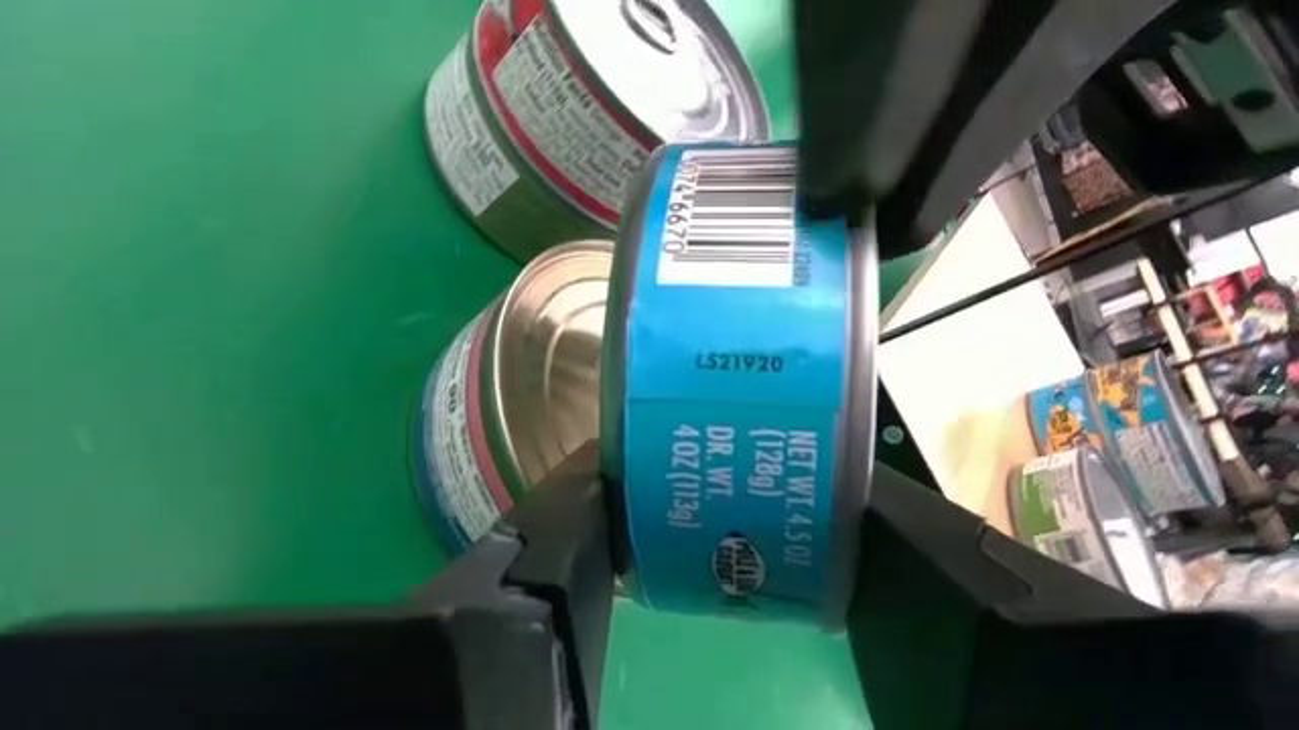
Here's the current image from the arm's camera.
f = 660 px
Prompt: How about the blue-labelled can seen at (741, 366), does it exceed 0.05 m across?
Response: No.

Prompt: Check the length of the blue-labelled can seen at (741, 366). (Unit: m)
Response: 0.067 m.

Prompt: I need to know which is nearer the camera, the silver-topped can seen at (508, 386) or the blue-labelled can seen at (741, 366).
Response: The blue-labelled can.

